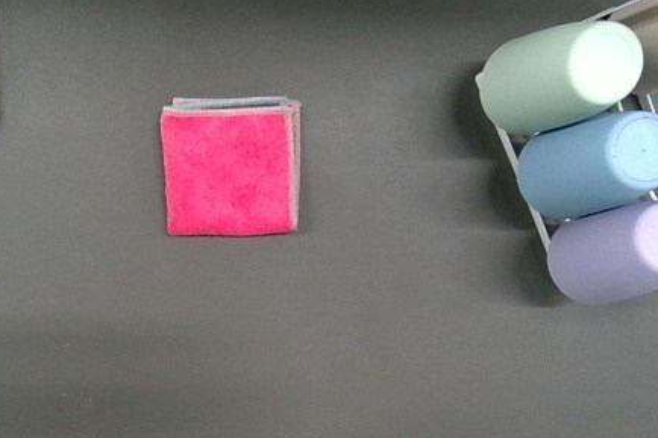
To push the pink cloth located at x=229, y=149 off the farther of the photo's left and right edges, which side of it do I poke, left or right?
left
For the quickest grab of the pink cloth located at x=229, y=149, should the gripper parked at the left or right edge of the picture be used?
left
